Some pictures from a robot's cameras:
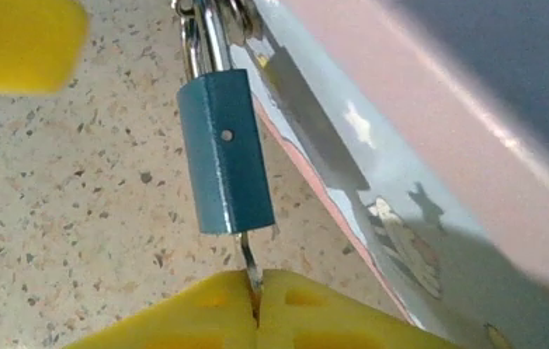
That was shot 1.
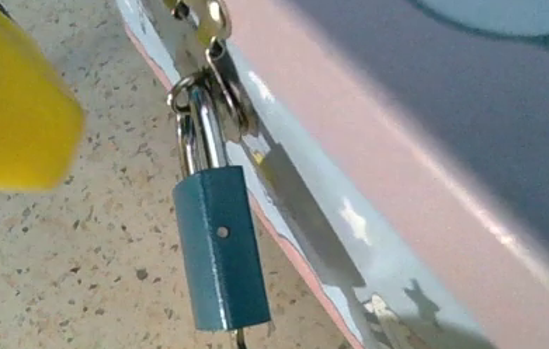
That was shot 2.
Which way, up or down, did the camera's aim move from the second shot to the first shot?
Down
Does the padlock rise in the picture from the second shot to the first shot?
Yes
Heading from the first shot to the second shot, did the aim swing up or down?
Up
